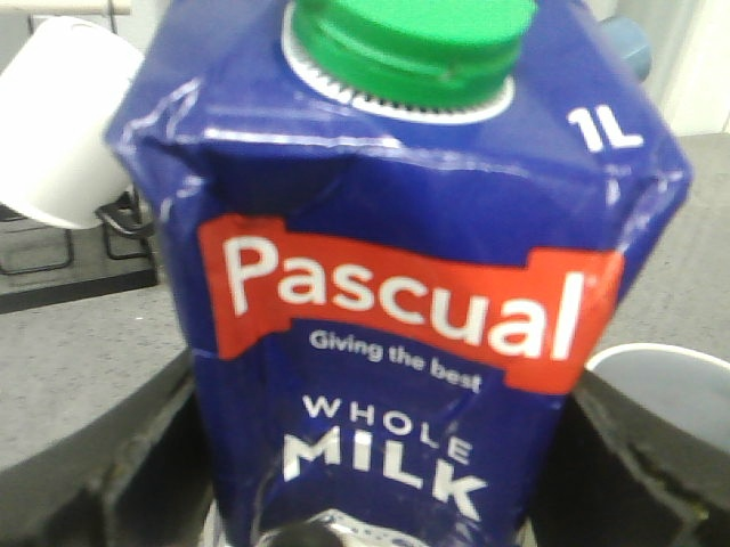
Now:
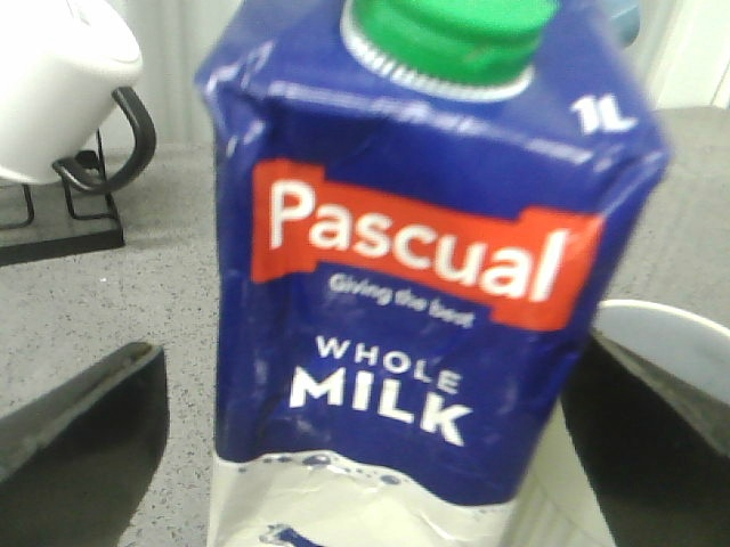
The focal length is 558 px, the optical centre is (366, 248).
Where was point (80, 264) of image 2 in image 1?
[116, 303]
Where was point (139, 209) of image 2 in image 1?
hidden
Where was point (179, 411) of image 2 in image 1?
hidden
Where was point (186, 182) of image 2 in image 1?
hidden
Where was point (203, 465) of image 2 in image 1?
hidden
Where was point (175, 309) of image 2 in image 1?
hidden
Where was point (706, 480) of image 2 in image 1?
on the gripper
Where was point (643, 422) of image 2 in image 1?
on the gripper
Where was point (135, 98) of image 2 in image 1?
hidden
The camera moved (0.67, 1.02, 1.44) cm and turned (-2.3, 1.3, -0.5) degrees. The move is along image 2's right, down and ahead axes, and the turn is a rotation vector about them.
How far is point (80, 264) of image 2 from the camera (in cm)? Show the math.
Match in image 1: (116, 303)
Lens distortion: small
With the camera's turn undone = (116, 303) rotated by (2.3, -1.3, 0.5) degrees = (101, 279)
Disparity in x = 101 - 80 = 21 px
Pixels from centre = 101 - 366 = -265 px
Depth = (focal length · move right - pixels from centre · move ahead) / disparity = (558 · 0.67 - (-265) · 1.44) / 21 = (373.86 - (-381.6)) / 21 = 755.46 / 21 = 36.0 cm
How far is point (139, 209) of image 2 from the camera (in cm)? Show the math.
Match in image 1: hidden, so can't triangulate
Depth ≈ 42.5 cm
